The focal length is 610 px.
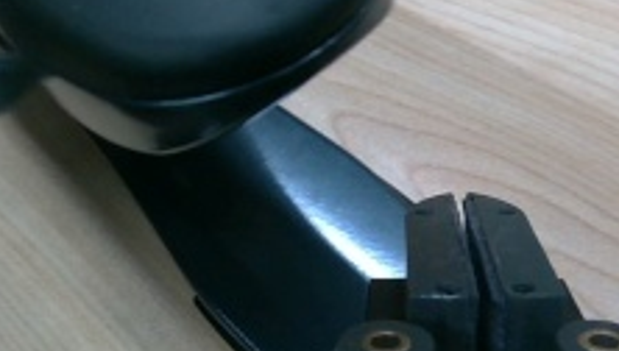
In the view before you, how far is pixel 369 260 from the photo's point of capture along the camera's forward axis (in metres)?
0.117

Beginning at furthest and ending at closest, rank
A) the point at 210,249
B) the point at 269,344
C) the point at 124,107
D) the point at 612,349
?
the point at 210,249
the point at 269,344
the point at 124,107
the point at 612,349

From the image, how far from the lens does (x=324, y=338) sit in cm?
11.4

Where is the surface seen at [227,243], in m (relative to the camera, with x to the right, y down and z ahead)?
(-0.019, 0.016, 0.146)

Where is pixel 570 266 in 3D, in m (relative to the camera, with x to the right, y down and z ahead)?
(0.059, 0.021, 0.129)

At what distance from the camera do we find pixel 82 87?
0.277ft

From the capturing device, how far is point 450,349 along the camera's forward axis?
0.232 ft

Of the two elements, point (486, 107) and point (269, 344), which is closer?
point (269, 344)

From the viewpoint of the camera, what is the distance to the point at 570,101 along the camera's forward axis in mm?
154

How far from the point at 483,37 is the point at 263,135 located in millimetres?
72

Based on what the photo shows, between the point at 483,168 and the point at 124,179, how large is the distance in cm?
9.7

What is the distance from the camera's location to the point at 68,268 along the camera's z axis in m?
0.166

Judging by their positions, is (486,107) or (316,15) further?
(486,107)

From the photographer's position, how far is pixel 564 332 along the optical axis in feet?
0.210

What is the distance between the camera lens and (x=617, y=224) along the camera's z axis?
132mm

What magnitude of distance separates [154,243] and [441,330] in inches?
4.23

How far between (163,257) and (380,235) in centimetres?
6.4

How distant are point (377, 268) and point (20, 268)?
0.103 metres

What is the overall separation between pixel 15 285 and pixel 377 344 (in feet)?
0.423

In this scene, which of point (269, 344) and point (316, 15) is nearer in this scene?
point (316, 15)

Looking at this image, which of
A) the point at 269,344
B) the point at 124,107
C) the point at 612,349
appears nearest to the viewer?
the point at 612,349

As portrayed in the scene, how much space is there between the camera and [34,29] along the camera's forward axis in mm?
84

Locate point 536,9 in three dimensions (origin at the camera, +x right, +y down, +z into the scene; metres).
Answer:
(0.068, -0.050, 0.175)
